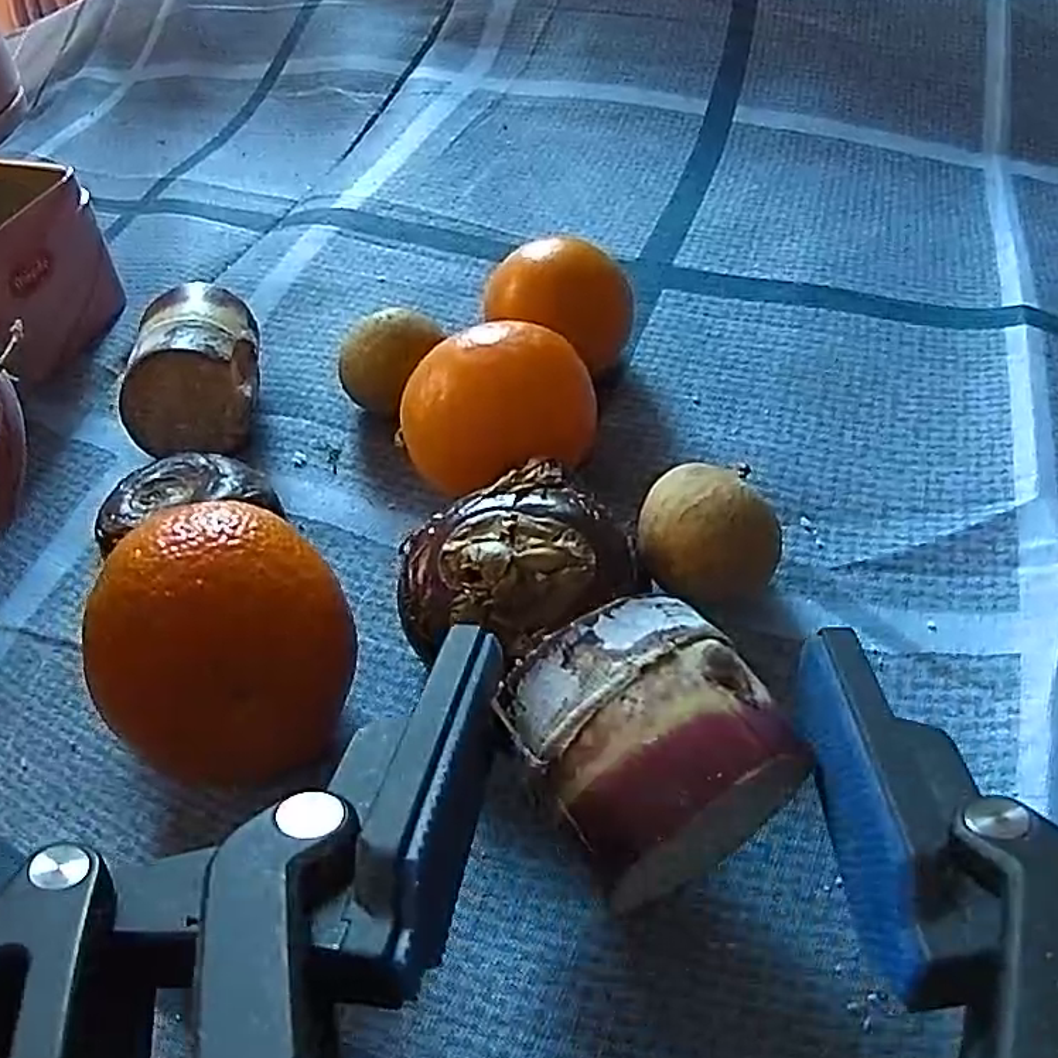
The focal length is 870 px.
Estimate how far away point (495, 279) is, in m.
0.199
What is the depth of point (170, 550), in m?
0.118
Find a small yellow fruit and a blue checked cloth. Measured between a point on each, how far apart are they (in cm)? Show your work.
Small yellow fruit: pixel (379, 352), depth ~ 19.1 cm
Blue checked cloth: pixel (976, 251), depth ~ 25.0 cm
Offset across the image ~ 16.6 cm
Depth offset = 25.0 - 19.1 = 5.9 cm
Total distance = sqrt(offset across the image**2 + depth offset**2) = sqrt(16.6**2 + 5.9**2) = 17.6 cm
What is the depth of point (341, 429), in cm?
19.7
